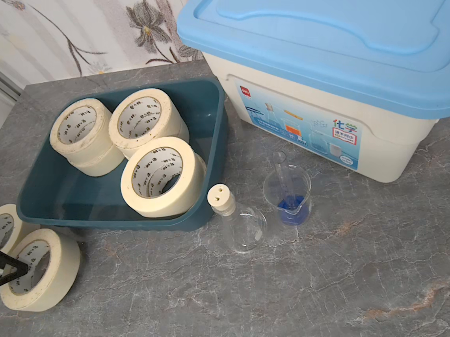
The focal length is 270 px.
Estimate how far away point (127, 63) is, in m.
0.63
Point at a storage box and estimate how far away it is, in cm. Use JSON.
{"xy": [342, 63], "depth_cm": 23.2}
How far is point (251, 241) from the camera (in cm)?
38.3
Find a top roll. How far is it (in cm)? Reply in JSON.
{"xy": [145, 119], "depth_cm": 47.1}
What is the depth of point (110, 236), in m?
0.46
